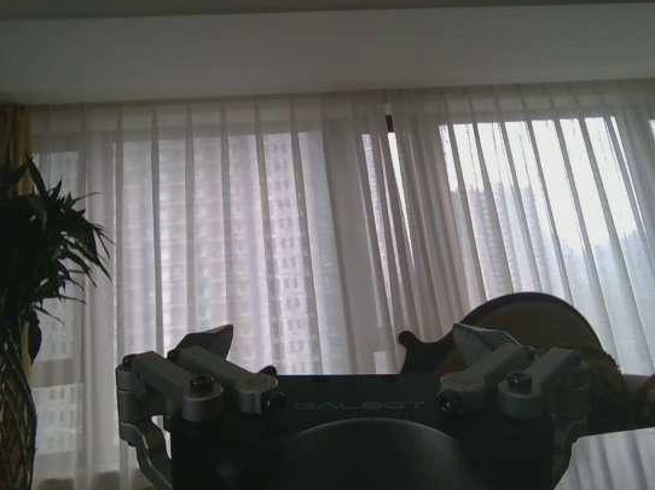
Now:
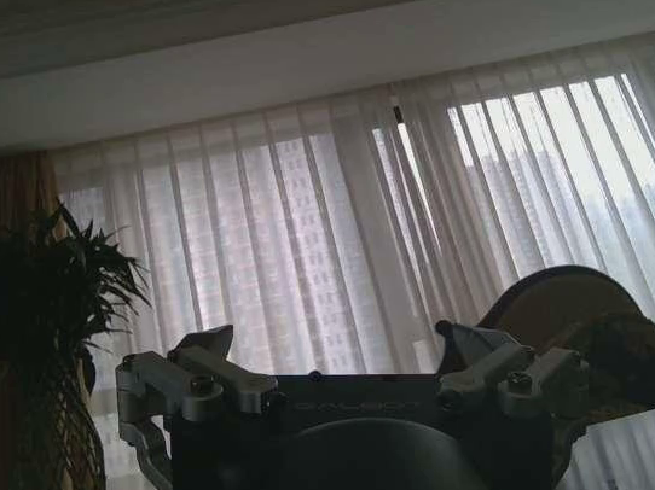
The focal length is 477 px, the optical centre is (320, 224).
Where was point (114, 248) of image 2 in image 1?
[80, 213]
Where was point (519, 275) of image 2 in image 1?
[487, 297]
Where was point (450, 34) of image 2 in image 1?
[451, 49]
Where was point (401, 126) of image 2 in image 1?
[391, 135]
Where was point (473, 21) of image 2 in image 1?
[476, 39]
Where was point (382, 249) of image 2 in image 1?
[355, 254]
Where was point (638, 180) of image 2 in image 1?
[614, 220]
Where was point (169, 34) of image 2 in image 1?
[169, 2]
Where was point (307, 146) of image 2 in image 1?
[295, 142]
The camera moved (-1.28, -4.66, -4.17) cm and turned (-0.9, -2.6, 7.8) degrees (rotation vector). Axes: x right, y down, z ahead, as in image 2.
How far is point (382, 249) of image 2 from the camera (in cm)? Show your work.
Same point in image 1: (355, 254)
Lens distortion: small
Without the rotation = (355, 254) rotated by (0.9, 2.6, -7.8) degrees = (380, 240)
Disparity in y = 240 - 249 = -9 px, too small to triangulate
Depth by eye ~ 256.9 cm
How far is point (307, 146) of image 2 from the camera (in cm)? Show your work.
Same point in image 1: (295, 142)
Lens distortion: small
Without the rotation = (295, 142) rotated by (0.9, 2.6, -7.8) degrees = (305, 137)
Disparity in y = 137 - 146 = -9 px, too small to triangulate
Depth by eye ~ 269.6 cm
